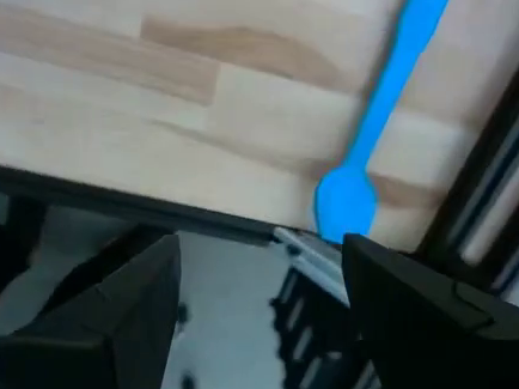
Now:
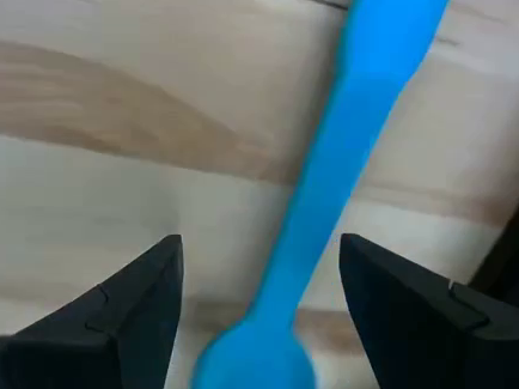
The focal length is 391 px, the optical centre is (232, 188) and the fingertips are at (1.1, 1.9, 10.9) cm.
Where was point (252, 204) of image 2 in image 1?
[346, 108]
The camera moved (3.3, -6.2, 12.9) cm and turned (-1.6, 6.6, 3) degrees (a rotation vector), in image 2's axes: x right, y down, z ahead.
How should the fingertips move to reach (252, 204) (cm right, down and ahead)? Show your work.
Same point in image 1: (346, 108)
Lens distortion: small
With the camera's turn undone = (346, 108) rotated by (1.6, -6.6, -3) degrees = (295, 94)
Shift in y = 94 - 204 = -110 px
Pixels from centre = 94 - 188 = -94 px
Depth = (focal length * move down - pixels from centre * move ahead) / shift = (391 * (-6.2) - (-94) * 12.9) / (-110) = (-2424.2 - (-1212.6)) / (-110) = -1211.6 / (-110) = 11.0 cm
Right of the camera = (x - centre x) * depth / focal length = (252 - 232) * 11.0 / 391 = 0.6 cm
Down from the camera = (y - centre y) * depth / focal length = (204 - 188) * 11.0 / 391 = 0.5 cm
Offset = (right, down, depth) - fingertips = (0.6, 0.5, 11.0) - (1.1, 1.9, 10.9) = (-0.5, -1.4, 0.1) cm
If I closed now, would that point be between the fingertips? maybe
